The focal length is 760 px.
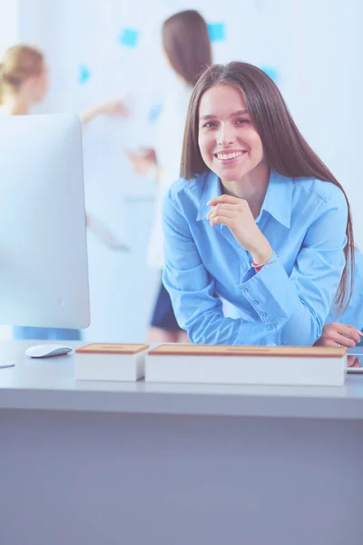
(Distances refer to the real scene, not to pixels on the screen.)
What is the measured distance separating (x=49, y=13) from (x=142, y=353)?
115 inches

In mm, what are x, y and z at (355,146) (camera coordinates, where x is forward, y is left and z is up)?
(3473, -793, 574)

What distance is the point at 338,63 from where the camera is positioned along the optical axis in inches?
137

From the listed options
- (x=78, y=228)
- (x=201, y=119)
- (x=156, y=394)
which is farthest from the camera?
(x=201, y=119)

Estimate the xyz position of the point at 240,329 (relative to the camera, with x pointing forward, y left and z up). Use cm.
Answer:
(181, -14, -13)

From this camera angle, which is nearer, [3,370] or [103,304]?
[3,370]

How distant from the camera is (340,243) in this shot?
1812 mm

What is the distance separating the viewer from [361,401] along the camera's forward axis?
1059mm

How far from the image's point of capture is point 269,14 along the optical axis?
138 inches

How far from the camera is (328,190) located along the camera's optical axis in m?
1.82

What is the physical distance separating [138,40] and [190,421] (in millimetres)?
2803

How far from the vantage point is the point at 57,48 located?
3730 millimetres

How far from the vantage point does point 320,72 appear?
3.49 meters

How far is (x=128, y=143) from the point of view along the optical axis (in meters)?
3.66

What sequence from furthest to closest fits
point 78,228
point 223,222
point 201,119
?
point 201,119, point 223,222, point 78,228

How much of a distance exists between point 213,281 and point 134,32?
2078 mm

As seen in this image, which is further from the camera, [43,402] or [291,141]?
[291,141]

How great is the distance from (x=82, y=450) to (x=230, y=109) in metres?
0.94

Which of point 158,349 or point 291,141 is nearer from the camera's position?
point 158,349

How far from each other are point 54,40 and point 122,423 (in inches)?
115

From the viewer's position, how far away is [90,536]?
48.1 inches

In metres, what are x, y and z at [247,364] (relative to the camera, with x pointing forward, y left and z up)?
(1.17, -0.10, -0.14)

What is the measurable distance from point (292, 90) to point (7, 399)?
2667 mm
